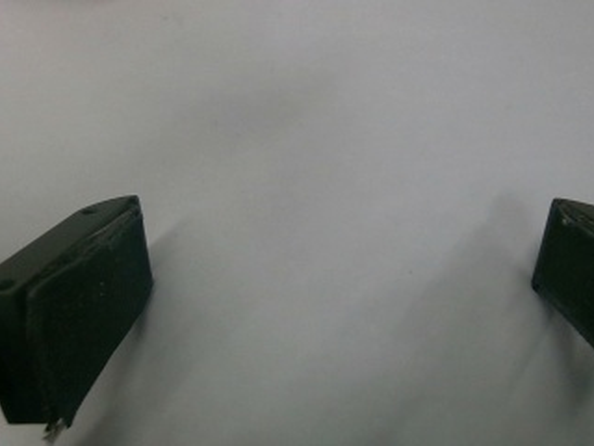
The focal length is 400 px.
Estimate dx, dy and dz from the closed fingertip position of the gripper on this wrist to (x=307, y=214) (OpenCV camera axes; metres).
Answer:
(-0.012, -0.004, -0.007)

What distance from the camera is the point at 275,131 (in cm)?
11.4

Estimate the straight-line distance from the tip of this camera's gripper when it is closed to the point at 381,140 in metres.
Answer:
0.027

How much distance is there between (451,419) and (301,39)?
114 mm

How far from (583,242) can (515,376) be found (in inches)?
1.39

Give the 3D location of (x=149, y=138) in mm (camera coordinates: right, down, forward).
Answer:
(-41, -23, 113)

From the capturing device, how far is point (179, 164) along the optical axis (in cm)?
11.0

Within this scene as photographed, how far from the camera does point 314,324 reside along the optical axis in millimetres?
92

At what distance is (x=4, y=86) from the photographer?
0.396 feet

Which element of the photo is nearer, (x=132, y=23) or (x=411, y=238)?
(x=411, y=238)

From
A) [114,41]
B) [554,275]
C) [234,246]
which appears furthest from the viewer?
[114,41]

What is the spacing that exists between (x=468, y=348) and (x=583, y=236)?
3.5 centimetres

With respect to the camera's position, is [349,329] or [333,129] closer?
[349,329]

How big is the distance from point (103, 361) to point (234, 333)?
0.028 m

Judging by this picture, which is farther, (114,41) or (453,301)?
(114,41)

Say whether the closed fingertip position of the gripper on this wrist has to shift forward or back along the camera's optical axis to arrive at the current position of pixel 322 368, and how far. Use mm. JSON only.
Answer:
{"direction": "back", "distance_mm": 23}

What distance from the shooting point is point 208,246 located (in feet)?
0.329

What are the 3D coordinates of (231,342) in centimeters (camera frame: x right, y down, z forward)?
(-1.5, 2.7, 9.1)

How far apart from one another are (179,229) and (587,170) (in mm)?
112

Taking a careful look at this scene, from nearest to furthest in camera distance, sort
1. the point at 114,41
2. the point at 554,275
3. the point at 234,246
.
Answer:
the point at 554,275
the point at 234,246
the point at 114,41

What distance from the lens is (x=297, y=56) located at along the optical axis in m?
0.125

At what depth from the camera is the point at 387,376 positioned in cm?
8.8

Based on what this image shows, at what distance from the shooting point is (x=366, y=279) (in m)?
0.096

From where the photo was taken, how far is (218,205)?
105 mm

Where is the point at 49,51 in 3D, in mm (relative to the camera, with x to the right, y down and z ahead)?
(-76, -53, 126)

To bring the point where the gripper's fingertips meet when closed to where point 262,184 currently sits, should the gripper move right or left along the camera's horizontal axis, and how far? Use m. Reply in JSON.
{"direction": "left", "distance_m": 0.024}

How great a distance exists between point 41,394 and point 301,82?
0.324 feet
